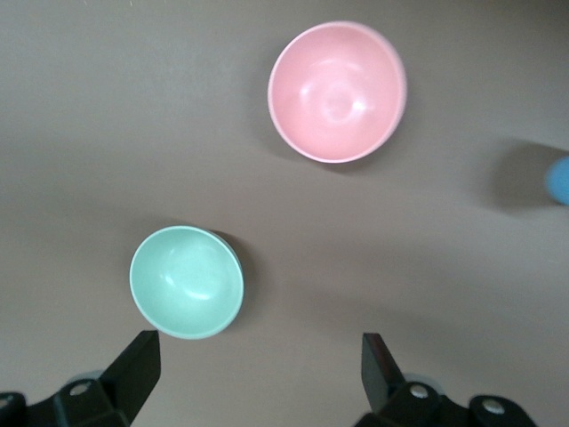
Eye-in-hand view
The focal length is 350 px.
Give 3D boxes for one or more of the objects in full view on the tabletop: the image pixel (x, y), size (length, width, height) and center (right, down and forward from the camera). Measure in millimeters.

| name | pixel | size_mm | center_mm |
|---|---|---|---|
| pink bowl | [337, 92] | [136, 134, 48] | [55, -126, 374] |

